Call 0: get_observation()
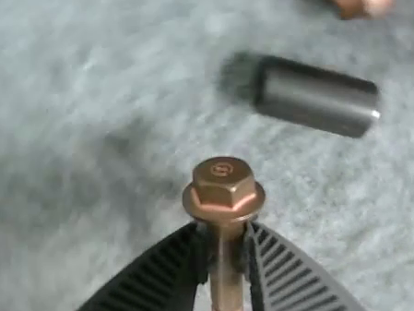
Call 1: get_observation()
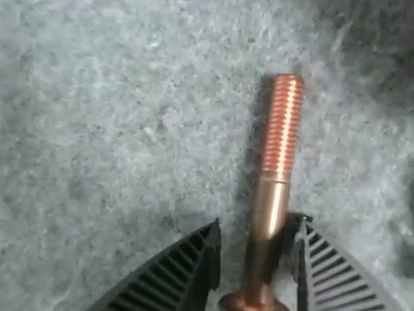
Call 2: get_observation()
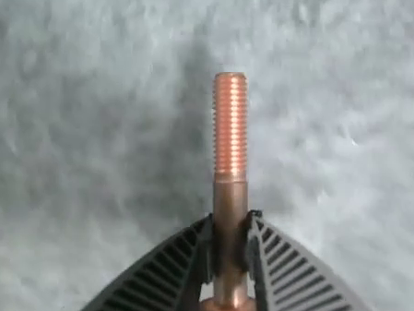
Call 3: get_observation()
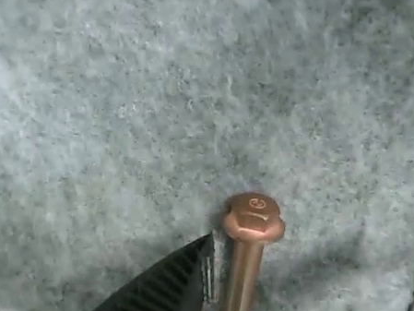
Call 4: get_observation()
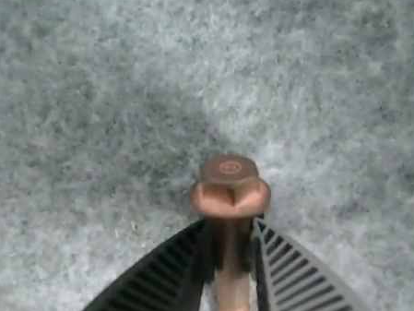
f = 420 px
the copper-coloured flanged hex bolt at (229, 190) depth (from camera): 104 millimeters
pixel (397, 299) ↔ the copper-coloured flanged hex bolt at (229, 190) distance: 70 millimeters
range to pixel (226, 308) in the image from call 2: 123 millimeters
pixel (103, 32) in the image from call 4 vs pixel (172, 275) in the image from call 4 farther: pixel (103, 32) in the image from call 4
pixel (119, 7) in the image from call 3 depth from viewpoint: 119 millimeters
